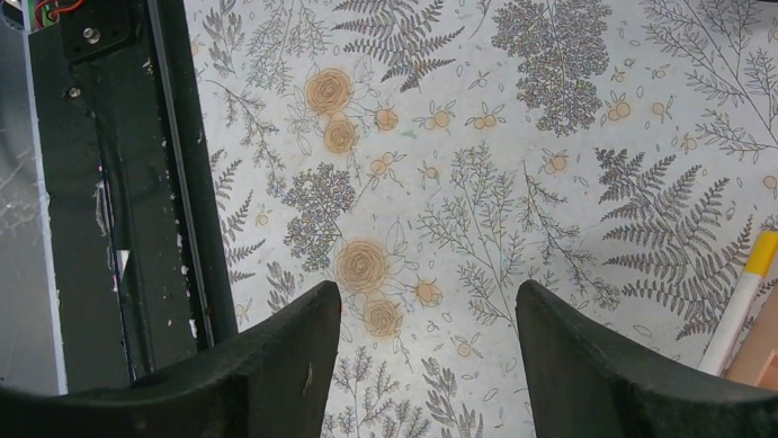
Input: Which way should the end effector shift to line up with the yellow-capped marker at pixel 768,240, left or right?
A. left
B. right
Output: B. right
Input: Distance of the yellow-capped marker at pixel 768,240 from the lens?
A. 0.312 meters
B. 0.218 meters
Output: A. 0.312 meters
